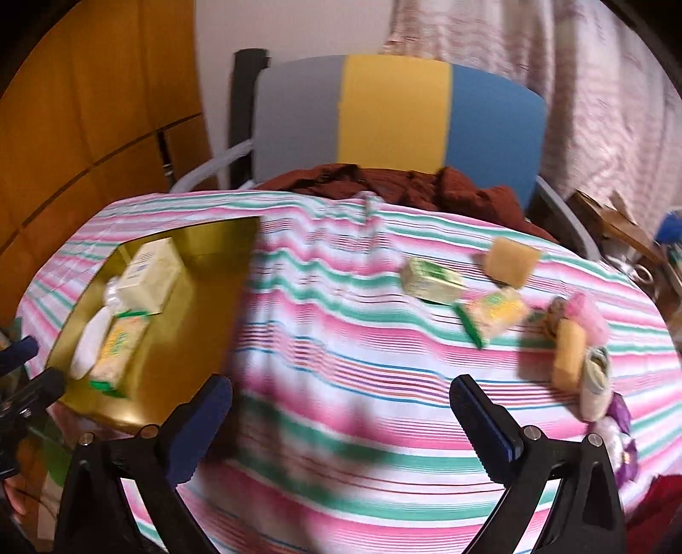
The z-distance from the camera to the spot at x=132, y=181 is 80 cm.
The vector from the spot at x=140, y=452 to the spot at x=454, y=266 has a length of 37 cm.
The spot at x=454, y=266 has a depth from the camera of 33 cm.
